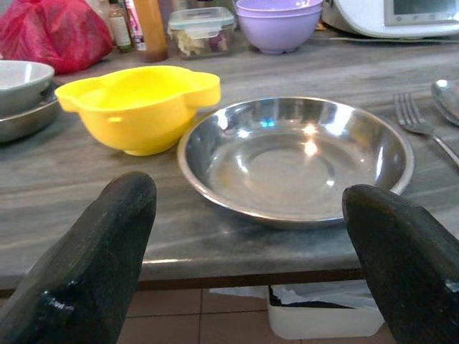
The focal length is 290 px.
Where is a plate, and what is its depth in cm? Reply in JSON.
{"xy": [295, 158], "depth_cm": 24.7}
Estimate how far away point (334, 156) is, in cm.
23.8
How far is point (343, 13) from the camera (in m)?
0.492
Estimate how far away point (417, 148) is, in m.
0.249
